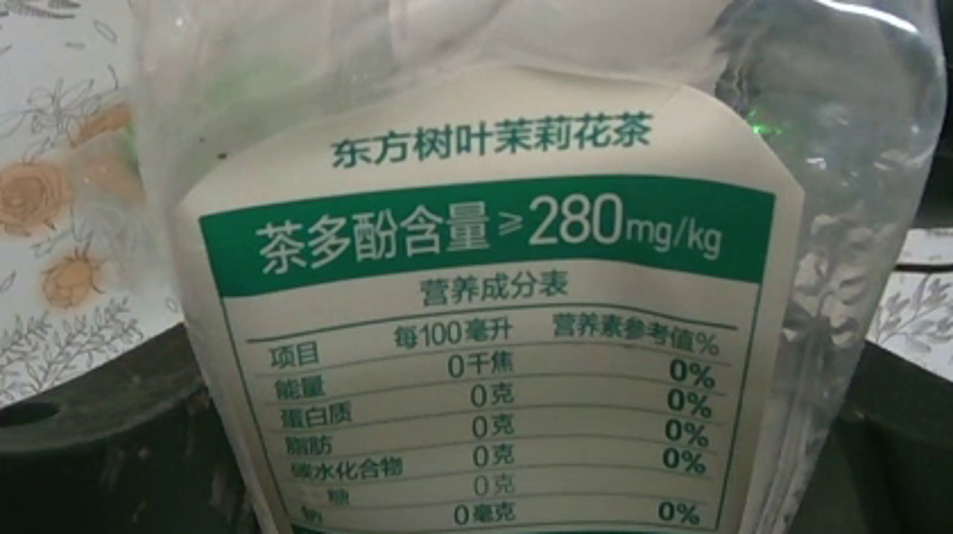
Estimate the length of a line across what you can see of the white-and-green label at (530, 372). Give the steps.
Physical size ≈ 4.4 cm
Edges: (209, 372), (768, 372)
Apparent size = 768 - 209 = 559 px
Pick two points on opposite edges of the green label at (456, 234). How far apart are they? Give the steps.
Physical size ≈ 4.0 cm
Edges: (205, 241), (771, 226)
Apparent size = √((771 - 205)² + (241 - 226)²) = 566 px
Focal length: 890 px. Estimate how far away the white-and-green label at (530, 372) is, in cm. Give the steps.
Depth = focal length · physical size / apparent size = 890 · 4.4 / 559 = 7.0 cm
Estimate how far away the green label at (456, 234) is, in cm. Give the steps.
Depth = focal length · physical size / apparent size = 890 · 4.0 / 566 = 6.3 cm
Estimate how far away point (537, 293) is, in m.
0.065
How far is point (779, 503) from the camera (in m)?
0.078
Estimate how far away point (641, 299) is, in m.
0.066
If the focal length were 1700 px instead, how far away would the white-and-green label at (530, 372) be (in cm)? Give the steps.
Depth = focal length · physical size / apparent size = 1700 · 4.4 / 559 = 13.4 cm
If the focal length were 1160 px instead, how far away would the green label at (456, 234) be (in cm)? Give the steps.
Depth = focal length · physical size / apparent size = 1160 · 4.0 / 566 = 8.2 cm
